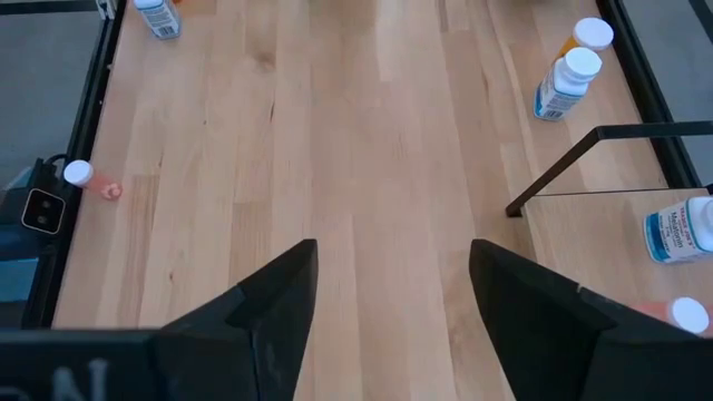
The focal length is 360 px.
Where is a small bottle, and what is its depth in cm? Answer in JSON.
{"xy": [563, 88], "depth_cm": 41.4}
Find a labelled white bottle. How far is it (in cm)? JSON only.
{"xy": [676, 227], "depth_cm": 32.3}
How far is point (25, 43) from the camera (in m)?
1.34
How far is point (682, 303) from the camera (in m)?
0.28
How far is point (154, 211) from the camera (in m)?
0.43
